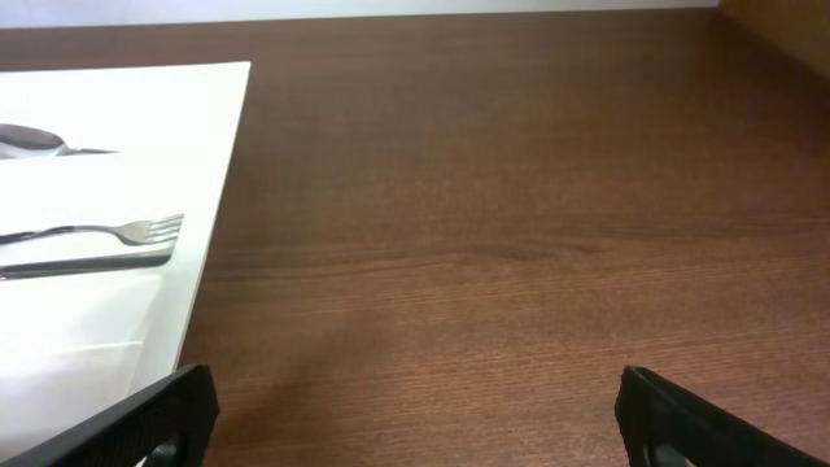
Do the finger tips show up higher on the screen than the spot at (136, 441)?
Yes.
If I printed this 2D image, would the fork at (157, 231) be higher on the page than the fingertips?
Yes.
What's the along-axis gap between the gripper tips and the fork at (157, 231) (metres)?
I'd say 0.195 metres.
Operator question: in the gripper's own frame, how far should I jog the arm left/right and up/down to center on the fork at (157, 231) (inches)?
Move the gripper 7.1 inches to the left and 2.0 inches down.
